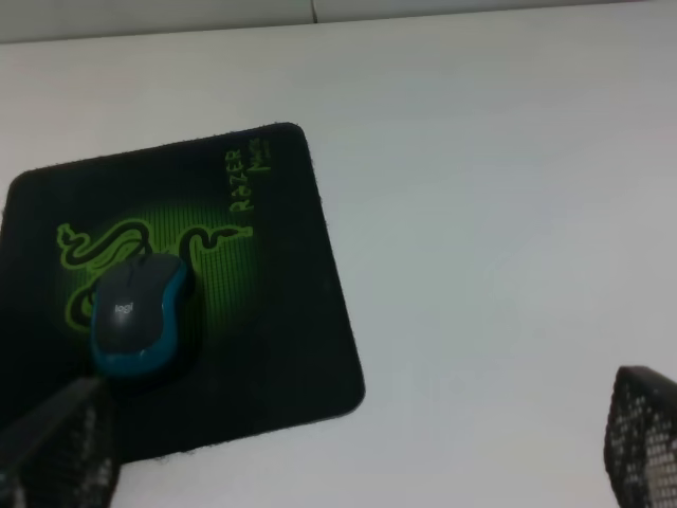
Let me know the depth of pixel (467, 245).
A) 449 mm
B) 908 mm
A

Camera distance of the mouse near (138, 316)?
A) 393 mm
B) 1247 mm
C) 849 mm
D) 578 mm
A

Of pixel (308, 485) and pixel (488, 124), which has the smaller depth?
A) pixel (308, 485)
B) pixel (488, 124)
A

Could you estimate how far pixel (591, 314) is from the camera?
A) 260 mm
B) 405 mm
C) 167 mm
B

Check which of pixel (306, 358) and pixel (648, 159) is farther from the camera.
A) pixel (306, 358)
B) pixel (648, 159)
B

